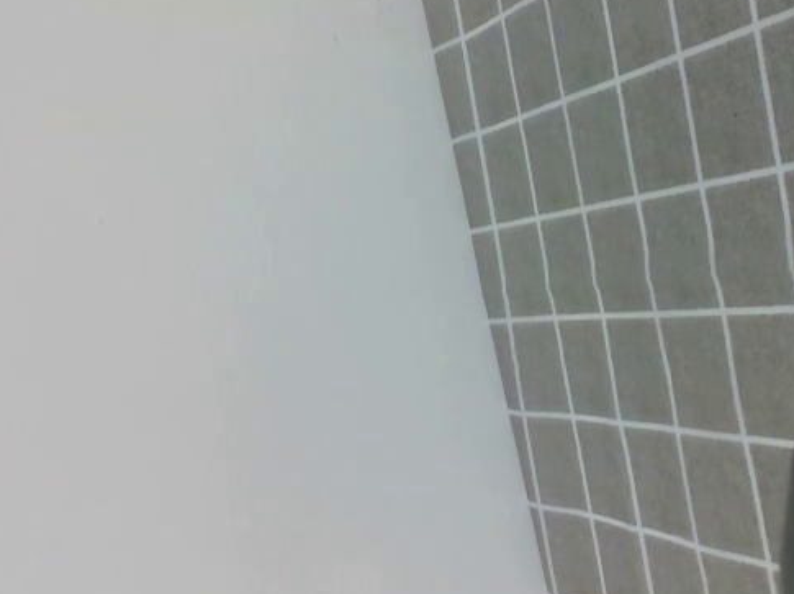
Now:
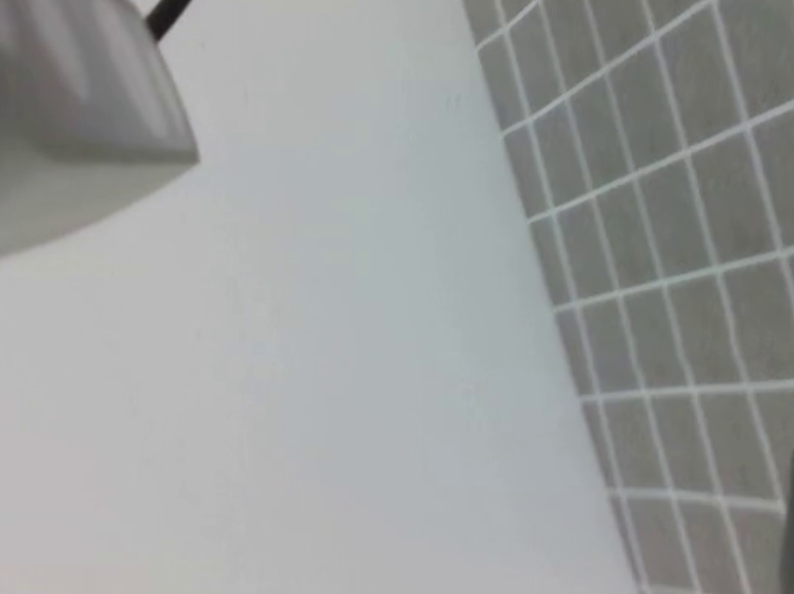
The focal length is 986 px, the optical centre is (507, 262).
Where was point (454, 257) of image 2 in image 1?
[363, 92]
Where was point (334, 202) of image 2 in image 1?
[239, 17]
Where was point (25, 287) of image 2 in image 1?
out of view
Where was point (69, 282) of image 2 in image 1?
out of view
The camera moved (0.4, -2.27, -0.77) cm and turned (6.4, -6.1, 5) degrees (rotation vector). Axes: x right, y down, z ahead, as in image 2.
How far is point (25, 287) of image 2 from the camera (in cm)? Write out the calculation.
Match in image 1: out of view, so can't triangulate
Estimated depth: about 43.6 cm
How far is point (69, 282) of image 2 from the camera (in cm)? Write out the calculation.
Match in image 1: out of view, so can't triangulate
Estimated depth: about 44.4 cm
